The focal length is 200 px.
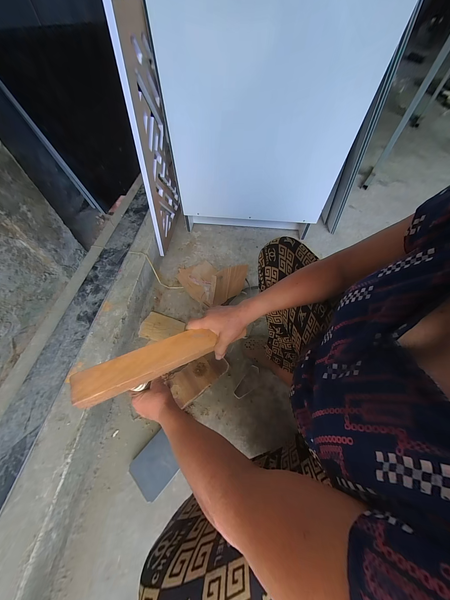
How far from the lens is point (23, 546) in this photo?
36.2 cm

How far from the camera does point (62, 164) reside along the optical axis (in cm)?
93.6

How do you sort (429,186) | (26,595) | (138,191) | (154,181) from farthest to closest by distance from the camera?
(429,186) → (138,191) → (154,181) → (26,595)

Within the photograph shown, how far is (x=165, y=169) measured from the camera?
29.82 inches

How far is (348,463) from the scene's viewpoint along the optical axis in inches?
6.25

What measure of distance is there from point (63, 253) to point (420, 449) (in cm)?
121.1

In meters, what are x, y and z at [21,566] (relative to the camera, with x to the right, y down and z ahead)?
(-0.350, 0.457, 0.350)

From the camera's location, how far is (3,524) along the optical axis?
37.3 centimetres

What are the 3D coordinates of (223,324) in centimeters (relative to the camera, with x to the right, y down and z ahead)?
(-0.3, 4.6, 37.3)

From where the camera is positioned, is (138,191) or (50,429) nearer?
(50,429)

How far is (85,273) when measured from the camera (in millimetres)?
687

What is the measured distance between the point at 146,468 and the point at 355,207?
1.513 metres

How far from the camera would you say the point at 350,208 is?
1.149m

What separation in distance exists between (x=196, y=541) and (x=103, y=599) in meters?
0.426

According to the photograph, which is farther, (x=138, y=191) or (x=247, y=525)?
(x=138, y=191)

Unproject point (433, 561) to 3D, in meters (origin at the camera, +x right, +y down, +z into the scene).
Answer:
(0.095, 0.119, 0.093)

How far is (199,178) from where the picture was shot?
2.627 ft

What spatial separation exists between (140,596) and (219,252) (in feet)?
2.980

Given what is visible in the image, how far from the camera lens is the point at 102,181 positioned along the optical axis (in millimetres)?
1167

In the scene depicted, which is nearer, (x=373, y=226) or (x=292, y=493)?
(x=292, y=493)

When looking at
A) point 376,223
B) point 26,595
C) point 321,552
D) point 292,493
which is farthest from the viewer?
point 376,223

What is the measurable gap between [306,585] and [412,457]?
101 millimetres

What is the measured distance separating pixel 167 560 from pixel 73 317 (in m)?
0.590
